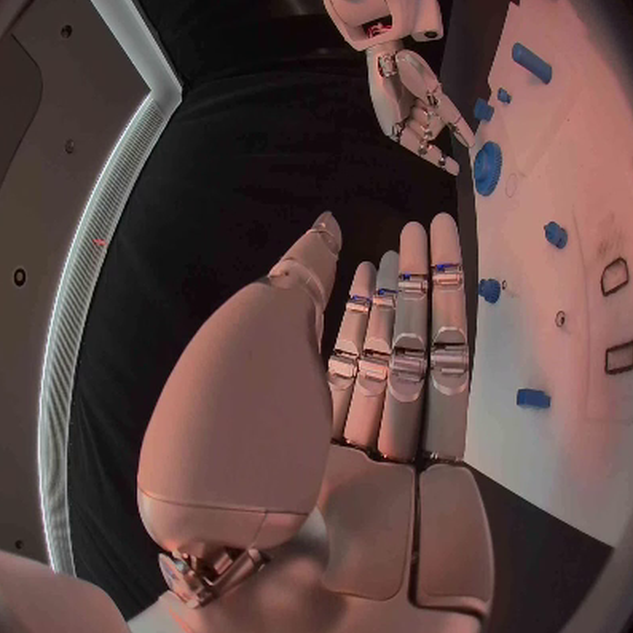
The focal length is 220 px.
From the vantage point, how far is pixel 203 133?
0.826 meters

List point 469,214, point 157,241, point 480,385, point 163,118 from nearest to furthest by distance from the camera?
1. point 480,385
2. point 469,214
3. point 157,241
4. point 163,118

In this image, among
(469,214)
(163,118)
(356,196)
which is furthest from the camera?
(163,118)

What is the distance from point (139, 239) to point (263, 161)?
2.179ft

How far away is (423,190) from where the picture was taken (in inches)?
22.76

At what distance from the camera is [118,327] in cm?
71.9

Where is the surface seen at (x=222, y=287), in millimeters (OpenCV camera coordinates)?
(-299, -74, 647)

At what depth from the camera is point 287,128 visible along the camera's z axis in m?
0.716

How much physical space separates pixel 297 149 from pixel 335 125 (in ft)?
0.531

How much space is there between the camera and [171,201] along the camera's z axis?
776mm

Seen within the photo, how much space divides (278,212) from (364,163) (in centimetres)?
31.0

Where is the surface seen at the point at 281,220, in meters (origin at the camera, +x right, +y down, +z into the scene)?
(-0.108, -0.241, 0.648)

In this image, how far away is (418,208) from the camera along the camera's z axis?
571mm

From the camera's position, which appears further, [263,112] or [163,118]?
[163,118]

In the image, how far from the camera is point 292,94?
745 millimetres

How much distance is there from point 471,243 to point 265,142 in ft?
2.527

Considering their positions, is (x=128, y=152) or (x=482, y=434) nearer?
(x=482, y=434)

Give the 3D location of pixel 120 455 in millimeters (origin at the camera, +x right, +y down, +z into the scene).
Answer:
(-851, 495, 627)

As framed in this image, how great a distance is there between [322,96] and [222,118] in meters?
0.491

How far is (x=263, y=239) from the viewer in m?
0.647

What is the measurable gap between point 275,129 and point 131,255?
0.801 metres

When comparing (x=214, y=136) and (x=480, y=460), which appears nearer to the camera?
(x=480, y=460)

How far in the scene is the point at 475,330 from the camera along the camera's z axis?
231mm
